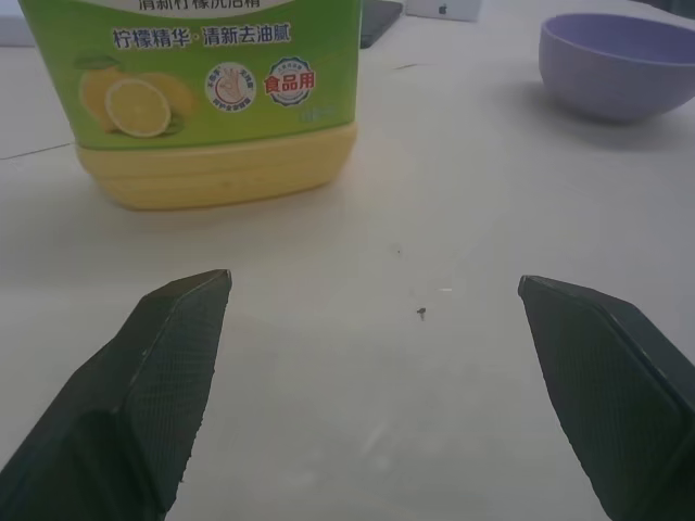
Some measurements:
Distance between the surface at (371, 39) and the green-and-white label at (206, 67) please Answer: 310 mm
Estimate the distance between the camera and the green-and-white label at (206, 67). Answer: 177 mm
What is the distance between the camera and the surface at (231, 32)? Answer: 171 mm
